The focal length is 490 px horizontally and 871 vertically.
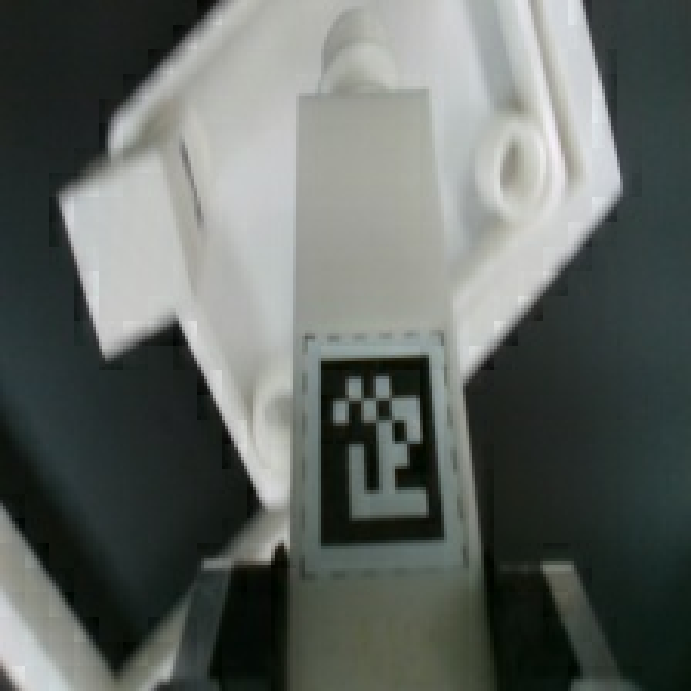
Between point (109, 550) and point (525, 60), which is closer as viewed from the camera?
point (525, 60)

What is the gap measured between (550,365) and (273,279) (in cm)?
20.0

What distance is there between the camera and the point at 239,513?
322 millimetres

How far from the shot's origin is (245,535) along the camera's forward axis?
31.5 centimetres

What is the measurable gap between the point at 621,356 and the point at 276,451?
254 millimetres

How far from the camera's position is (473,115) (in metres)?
0.295

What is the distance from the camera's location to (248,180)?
11.01 inches

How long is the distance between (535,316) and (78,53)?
0.291m

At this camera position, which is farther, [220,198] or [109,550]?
[109,550]

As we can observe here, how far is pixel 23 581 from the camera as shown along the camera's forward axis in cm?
28.3

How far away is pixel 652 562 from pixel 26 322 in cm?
47.0

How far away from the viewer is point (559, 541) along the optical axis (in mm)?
386

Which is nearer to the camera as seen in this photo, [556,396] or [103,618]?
[103,618]

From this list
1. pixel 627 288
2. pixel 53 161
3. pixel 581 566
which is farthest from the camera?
pixel 581 566

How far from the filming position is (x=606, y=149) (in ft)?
0.963

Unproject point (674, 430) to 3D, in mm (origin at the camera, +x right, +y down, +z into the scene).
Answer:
(254, 40, 383)

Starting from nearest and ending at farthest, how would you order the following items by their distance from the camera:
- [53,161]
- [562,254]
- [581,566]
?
1. [53,161]
2. [562,254]
3. [581,566]

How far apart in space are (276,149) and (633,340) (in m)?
0.270

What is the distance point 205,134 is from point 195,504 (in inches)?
5.30

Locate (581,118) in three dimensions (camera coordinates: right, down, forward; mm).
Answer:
(136, -73, 288)

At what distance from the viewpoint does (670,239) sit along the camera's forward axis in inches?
13.62

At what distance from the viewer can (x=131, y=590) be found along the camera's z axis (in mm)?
321

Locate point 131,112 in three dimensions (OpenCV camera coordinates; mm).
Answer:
(-117, -68, 260)
